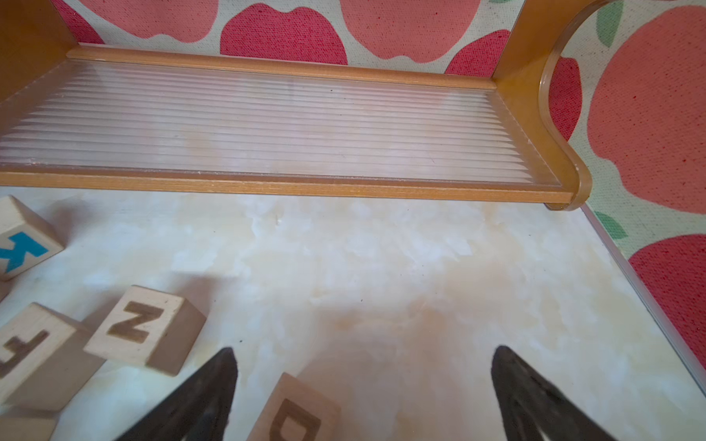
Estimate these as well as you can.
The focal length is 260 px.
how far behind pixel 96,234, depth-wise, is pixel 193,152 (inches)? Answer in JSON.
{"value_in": 2.1}
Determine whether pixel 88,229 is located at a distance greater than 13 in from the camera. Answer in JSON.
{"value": false}
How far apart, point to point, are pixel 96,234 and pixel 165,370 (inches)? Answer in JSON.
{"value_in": 4.5}
